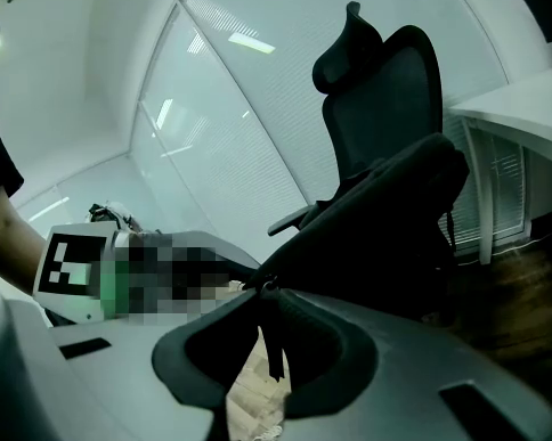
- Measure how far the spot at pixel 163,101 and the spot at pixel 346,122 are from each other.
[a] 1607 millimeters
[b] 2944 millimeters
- [a]
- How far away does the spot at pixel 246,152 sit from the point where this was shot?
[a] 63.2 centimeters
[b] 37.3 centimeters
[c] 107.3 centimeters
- [c]
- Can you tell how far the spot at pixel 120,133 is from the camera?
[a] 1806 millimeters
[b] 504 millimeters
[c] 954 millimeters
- [a]
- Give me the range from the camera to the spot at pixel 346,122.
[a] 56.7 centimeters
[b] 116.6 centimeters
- [a]
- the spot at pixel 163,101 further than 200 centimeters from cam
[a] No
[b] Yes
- [a]
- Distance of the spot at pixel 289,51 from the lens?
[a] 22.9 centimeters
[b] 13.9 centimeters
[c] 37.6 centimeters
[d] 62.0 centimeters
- [d]
